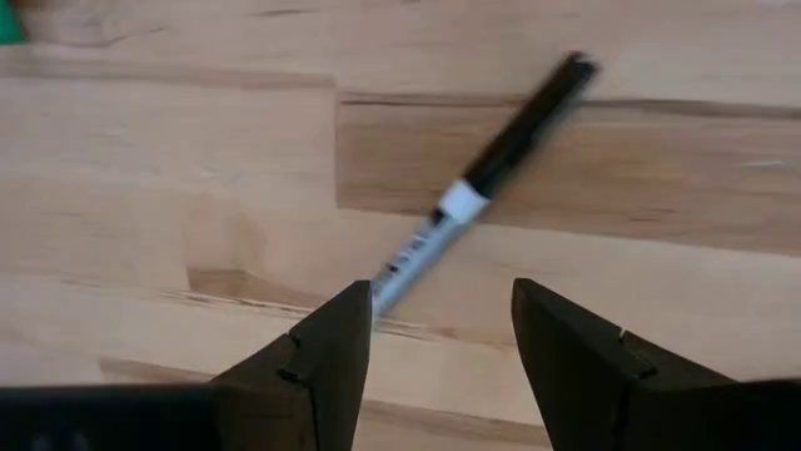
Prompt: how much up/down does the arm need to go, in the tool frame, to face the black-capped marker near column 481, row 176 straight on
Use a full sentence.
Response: Seen from the wrist camera, the black-capped marker near column 481, row 176 sits off the gripper axis vertically, at 0.024 meters up.

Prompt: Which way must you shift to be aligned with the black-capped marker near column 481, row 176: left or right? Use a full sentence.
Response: With the gripper as reference, the black-capped marker near column 481, row 176 sits to the right.

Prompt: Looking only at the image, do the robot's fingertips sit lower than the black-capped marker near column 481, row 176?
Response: Yes.

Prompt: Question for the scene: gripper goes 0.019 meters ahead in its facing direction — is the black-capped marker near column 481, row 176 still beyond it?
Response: yes

